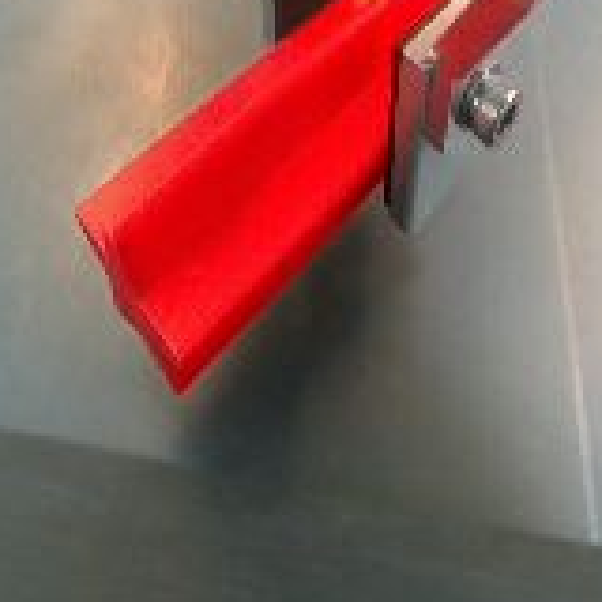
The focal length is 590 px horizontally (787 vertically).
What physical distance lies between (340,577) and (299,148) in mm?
73

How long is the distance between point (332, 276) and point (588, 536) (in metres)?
0.077

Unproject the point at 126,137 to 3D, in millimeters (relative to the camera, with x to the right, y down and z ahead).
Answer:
(-54, -38, 181)

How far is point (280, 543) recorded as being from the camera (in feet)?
0.358

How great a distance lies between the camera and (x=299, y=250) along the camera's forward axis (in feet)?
0.421

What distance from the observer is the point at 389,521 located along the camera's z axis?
0.120 metres

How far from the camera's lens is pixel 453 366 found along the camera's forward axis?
0.487 ft

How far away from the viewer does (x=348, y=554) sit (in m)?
0.108

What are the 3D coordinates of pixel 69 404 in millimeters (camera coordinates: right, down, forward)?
(-55, 18, 145)

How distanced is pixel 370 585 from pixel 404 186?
2.66 inches

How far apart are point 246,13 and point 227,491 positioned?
0.131 meters

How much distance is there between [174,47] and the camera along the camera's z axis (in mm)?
197

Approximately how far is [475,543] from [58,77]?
0.164 meters

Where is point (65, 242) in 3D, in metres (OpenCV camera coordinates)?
(-0.065, -0.012, 0.165)

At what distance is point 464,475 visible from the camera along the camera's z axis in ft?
0.450

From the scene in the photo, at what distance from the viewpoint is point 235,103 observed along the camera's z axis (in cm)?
12.8

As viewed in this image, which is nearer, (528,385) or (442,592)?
(442,592)

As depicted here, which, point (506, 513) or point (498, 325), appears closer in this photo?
point (506, 513)

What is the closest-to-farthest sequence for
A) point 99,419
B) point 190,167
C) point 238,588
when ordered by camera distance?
point 238,588 → point 190,167 → point 99,419

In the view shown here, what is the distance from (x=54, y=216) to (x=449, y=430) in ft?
0.382

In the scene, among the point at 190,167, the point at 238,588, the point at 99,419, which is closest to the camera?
the point at 238,588

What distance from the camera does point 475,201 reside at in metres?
0.170
